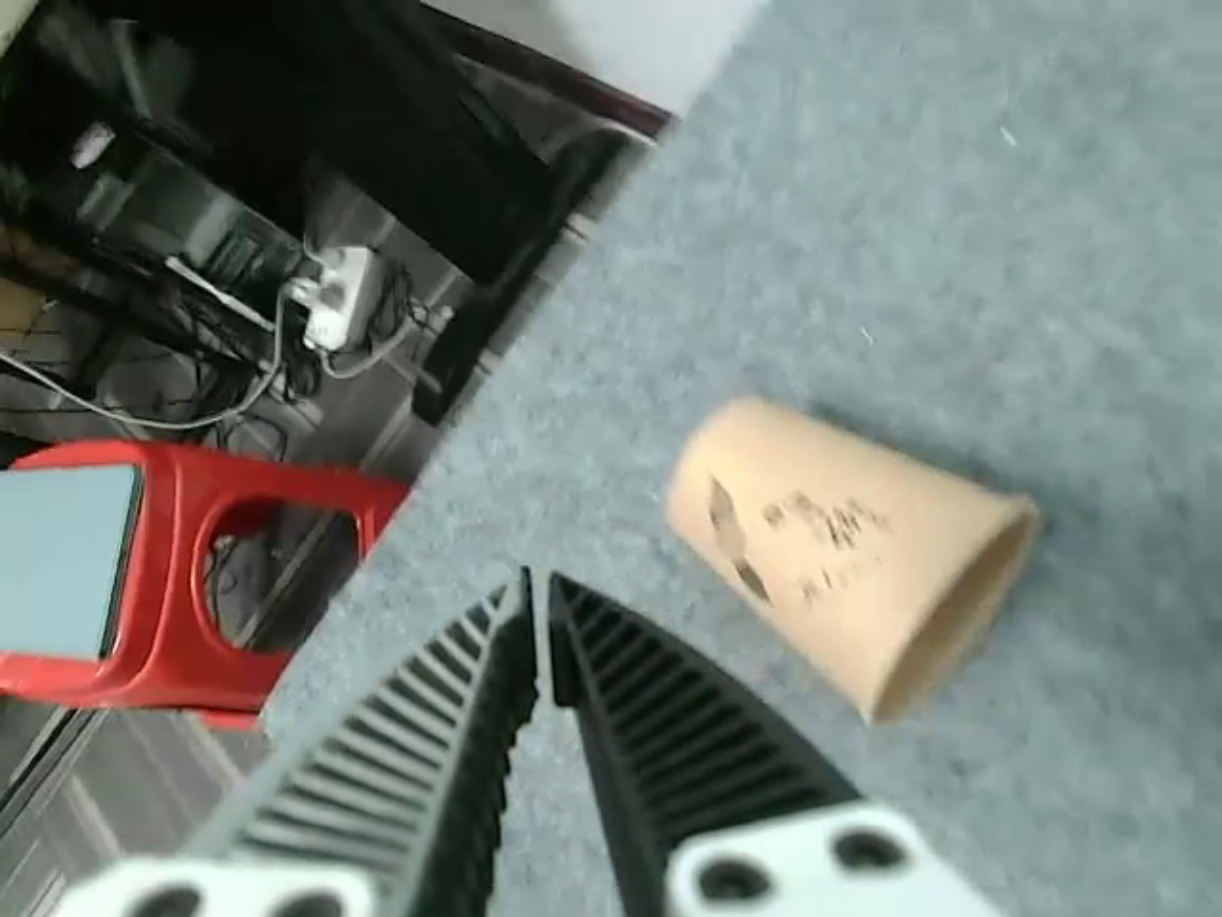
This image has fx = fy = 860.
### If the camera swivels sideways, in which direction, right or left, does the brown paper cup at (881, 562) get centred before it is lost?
right

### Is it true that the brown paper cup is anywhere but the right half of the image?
no

